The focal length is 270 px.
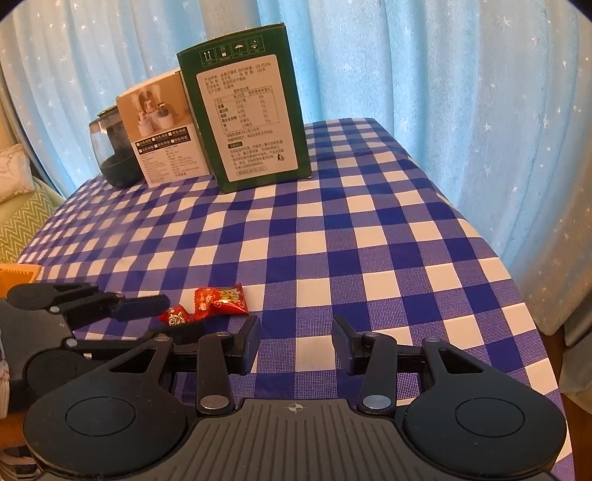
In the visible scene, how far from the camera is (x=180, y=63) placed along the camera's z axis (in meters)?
0.236

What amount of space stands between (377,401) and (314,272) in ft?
0.594

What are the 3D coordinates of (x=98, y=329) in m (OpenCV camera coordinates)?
(-0.202, 0.075, 0.226)

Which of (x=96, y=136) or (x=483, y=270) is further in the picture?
(x=96, y=136)

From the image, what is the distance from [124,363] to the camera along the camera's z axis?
6.7 cm

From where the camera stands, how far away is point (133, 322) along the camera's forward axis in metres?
0.228

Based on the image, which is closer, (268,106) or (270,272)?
(270,272)

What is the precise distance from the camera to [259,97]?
0.275 m

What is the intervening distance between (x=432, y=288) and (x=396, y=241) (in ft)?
0.196

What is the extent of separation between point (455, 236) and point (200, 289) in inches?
9.50

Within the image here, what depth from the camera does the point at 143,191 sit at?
1.416 feet

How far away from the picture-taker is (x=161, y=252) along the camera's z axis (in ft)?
0.960

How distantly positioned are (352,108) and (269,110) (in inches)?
12.68

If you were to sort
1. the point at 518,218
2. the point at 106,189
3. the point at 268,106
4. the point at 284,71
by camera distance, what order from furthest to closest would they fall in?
the point at 518,218 → the point at 106,189 → the point at 268,106 → the point at 284,71

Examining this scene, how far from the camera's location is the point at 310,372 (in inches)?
6.88

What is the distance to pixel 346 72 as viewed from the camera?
46.9 centimetres

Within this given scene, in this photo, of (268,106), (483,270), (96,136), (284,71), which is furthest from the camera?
(96,136)

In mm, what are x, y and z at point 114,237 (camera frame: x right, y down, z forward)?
(-264, -28, 342)

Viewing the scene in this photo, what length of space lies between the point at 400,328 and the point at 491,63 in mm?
583

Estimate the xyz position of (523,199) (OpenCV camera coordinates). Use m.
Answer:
(0.592, -0.146, 0.524)

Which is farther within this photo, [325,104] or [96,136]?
[325,104]

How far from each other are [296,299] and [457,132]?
56.4 centimetres

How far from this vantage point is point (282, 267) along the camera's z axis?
24.6cm
